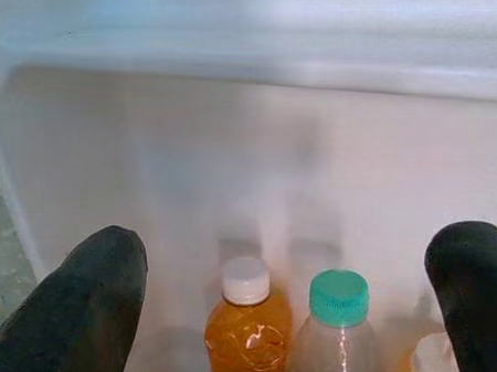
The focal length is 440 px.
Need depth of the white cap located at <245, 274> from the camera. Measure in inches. About 9.3 inches.
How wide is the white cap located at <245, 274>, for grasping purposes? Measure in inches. About 1.0 inches.
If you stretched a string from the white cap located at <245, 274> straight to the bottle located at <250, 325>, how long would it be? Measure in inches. About 1.3 inches.
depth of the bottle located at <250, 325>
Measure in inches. About 9.8 inches.
